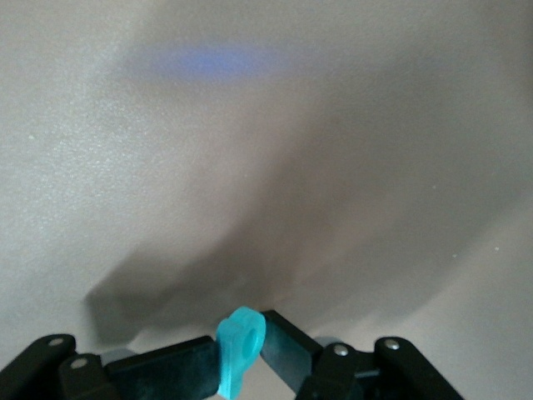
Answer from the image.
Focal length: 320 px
- The teal letter at (239, 345): nearer than 0.024 m to the end effector's fingertips? Answer yes or no.
- no
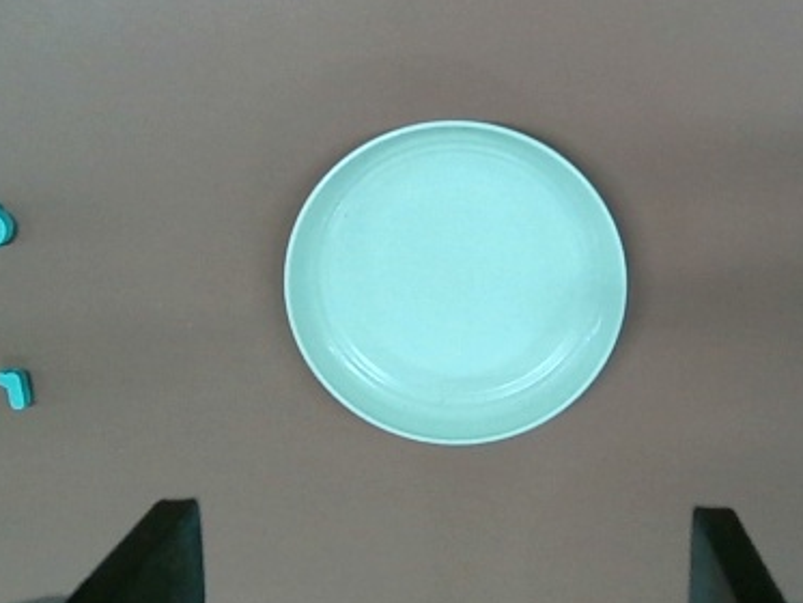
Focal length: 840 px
- The empty green plate at (455, 285): nearer than 0.2 m to the end effector's fingertips? Answer yes or no.
- no
